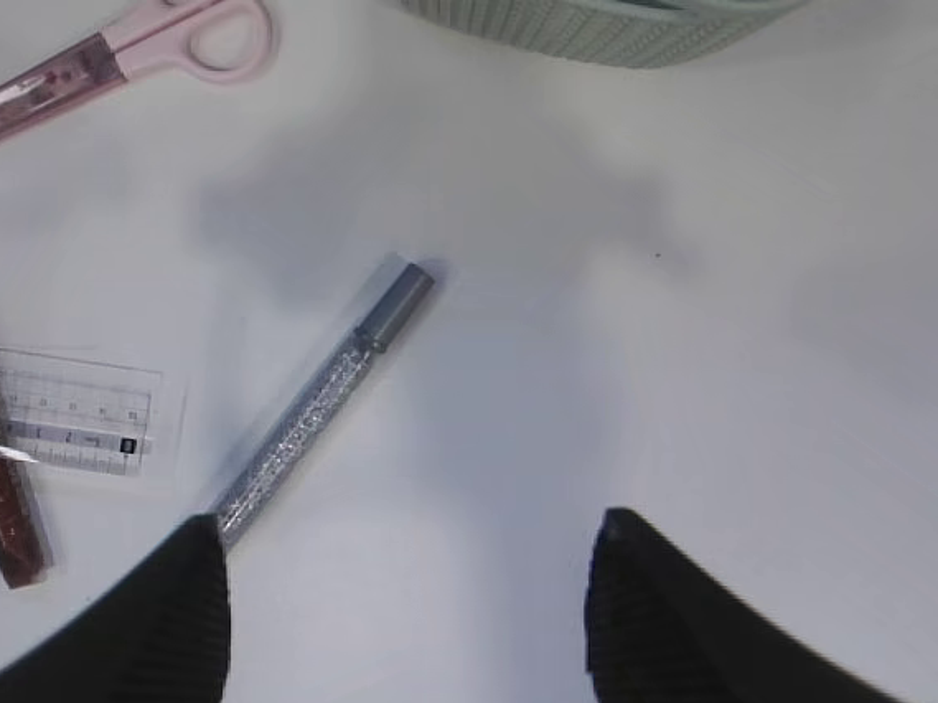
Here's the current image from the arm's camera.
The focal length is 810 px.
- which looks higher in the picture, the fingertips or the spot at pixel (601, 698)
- the fingertips
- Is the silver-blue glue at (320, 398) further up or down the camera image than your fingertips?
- up
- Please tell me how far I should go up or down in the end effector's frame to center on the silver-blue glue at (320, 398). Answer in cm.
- down by 5.4 centimeters
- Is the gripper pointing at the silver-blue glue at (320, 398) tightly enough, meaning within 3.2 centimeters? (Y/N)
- N
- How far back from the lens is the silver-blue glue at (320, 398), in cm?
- roughly 28.2 centimeters
